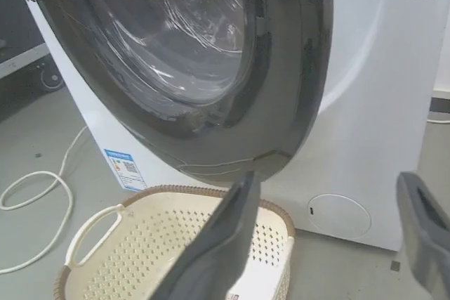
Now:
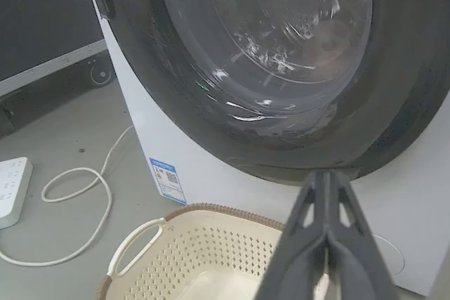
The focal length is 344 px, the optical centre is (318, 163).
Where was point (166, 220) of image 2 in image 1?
[123, 206]
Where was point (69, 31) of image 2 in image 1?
[10, 34]
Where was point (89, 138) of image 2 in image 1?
[44, 142]
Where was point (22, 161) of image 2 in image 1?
out of view
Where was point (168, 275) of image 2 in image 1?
[135, 263]
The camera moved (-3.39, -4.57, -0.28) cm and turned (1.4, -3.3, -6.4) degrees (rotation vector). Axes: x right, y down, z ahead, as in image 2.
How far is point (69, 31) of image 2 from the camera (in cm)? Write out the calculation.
Match in image 1: (10, 34)
Lens distortion: too large to triangulate
Depth ≈ 107.1 cm
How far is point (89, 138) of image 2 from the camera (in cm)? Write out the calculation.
Match in image 1: (44, 142)
Lens distortion: too large to triangulate
Depth ≈ 102.3 cm
